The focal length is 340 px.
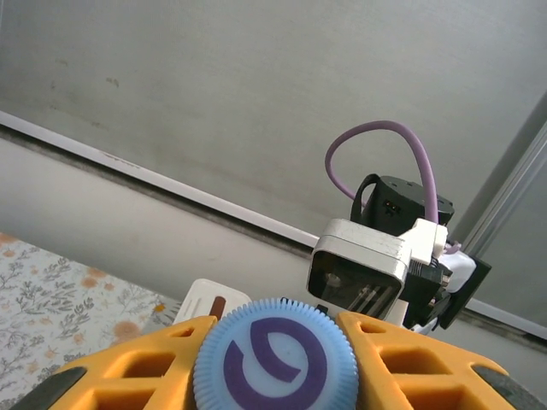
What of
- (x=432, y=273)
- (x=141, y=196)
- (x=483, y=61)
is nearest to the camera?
(x=432, y=273)

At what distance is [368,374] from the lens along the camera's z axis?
0.202 feet

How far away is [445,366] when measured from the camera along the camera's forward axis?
0.206 feet

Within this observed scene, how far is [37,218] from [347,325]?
93.5 centimetres

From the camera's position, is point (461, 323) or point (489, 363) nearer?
point (489, 363)

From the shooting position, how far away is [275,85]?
0.673 meters

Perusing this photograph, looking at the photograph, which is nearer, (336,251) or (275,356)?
(275,356)

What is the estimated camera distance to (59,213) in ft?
2.648

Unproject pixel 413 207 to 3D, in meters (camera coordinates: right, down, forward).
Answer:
(0.094, 0.001, 0.219)

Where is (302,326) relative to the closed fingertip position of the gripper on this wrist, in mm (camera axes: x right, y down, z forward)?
(5, -10, -25)

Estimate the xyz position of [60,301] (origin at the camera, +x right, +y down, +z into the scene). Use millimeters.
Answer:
(-377, 174, 599)

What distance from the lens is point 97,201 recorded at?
31.22 inches

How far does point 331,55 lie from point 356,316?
2.146ft

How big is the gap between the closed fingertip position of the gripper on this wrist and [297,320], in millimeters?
27

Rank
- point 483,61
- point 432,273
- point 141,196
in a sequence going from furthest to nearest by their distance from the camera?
point 141,196 → point 483,61 → point 432,273

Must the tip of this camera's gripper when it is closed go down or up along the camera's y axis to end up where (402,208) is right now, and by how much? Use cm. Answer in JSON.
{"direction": "up", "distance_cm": 3.2}

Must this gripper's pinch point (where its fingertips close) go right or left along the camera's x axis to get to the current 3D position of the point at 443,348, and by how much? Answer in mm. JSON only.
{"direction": "right", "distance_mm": 34}

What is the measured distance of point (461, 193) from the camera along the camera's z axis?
729 millimetres

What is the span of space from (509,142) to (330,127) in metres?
0.371

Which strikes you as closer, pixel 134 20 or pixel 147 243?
pixel 134 20

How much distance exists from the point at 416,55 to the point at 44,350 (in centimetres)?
81.9

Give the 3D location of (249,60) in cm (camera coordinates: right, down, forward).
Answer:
(-3.9, -28.5, 66.0)

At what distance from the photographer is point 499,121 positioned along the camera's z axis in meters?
0.675

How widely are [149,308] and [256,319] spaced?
66.8 cm

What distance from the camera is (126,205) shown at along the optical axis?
31.20 inches

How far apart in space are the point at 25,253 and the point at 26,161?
0.771ft

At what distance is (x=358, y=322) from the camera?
83 mm
